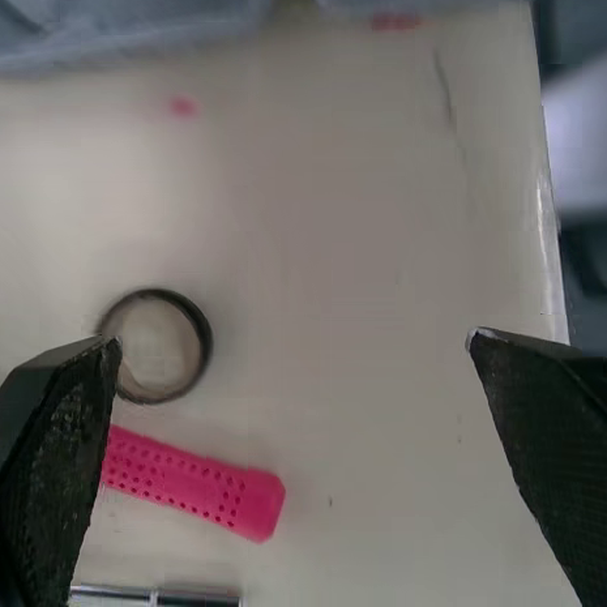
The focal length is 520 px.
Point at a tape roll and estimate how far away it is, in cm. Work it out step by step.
Pixel: (162, 363)
Opposite edges: (140, 290), (176, 397)
Apparent size = sqrt((176 - 140)^2 + (397 - 290)^2) = 113 px
Actual size ≈ 3.9 cm
Depth = focal length * actual size / apparent size = 520 * 3.9 / 113 = 17.9 cm
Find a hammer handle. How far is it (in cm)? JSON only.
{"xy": [183, 483], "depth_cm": 17.0}
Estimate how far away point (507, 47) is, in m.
0.17
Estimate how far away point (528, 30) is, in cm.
17.1
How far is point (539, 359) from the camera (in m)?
0.08
